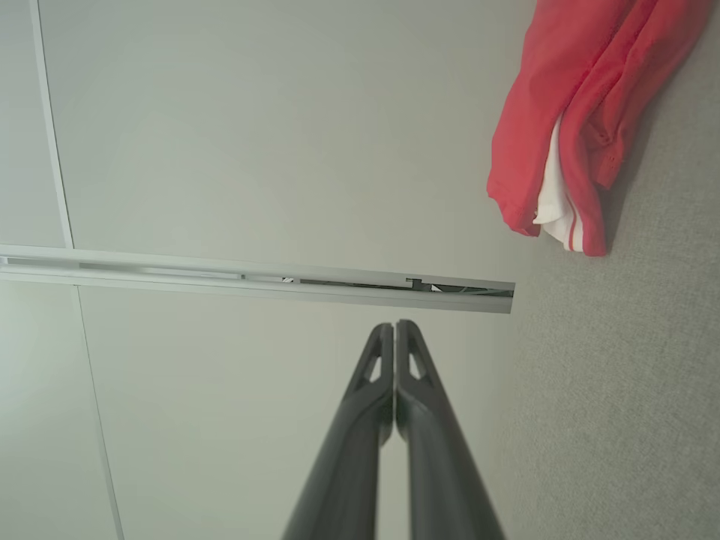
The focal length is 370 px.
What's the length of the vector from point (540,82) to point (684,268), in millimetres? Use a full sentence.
Point (540,82) and point (684,268) are 153 mm apart.
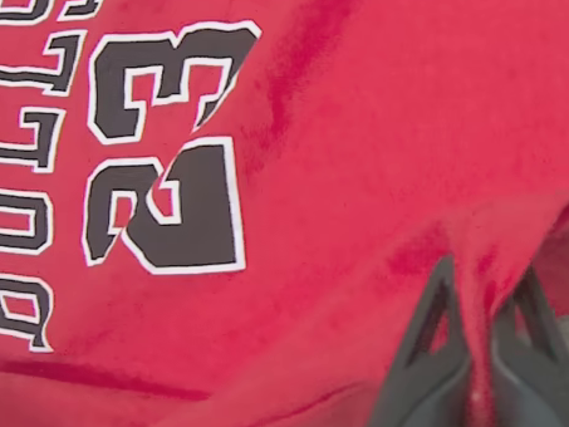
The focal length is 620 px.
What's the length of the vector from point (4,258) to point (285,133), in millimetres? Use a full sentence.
Point (4,258) and point (285,133) are 120 mm apart.
